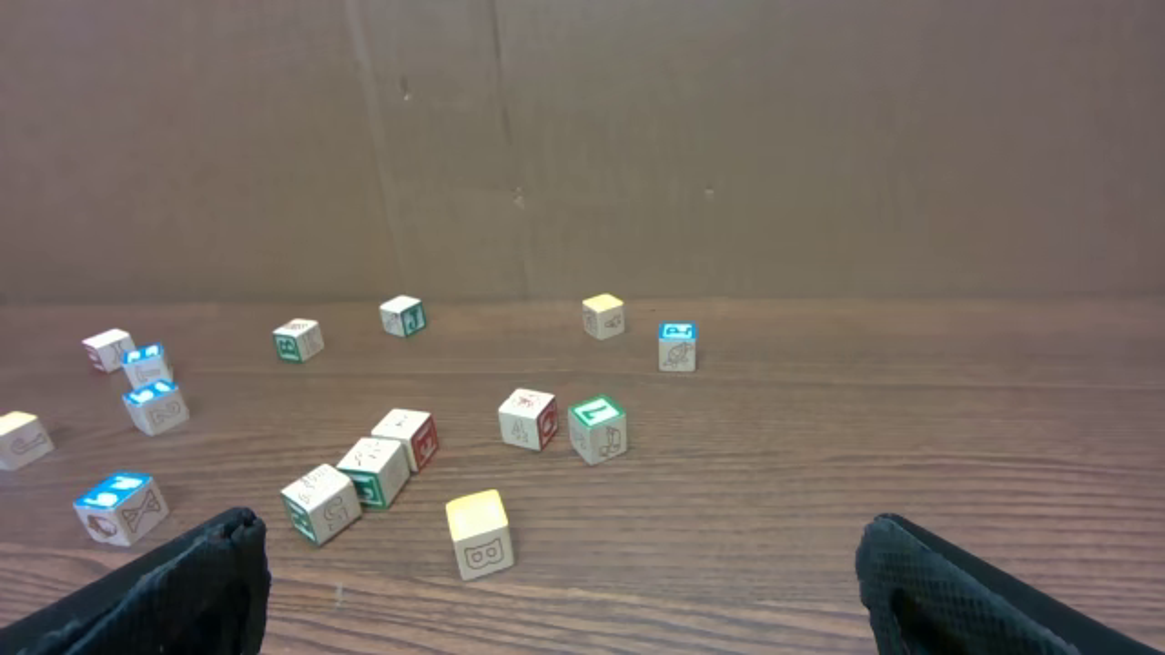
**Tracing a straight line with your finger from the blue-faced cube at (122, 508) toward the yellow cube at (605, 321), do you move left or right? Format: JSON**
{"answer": "right"}

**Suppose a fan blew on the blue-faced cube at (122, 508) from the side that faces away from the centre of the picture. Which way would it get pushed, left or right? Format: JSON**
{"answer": "right"}

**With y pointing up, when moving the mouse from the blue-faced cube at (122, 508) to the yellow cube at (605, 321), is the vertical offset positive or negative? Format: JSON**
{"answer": "positive"}

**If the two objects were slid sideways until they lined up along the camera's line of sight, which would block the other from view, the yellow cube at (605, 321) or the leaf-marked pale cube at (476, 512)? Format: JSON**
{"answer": "the leaf-marked pale cube"}

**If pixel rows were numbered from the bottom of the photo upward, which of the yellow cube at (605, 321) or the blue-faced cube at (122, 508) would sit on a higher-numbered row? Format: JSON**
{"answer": "the yellow cube"}

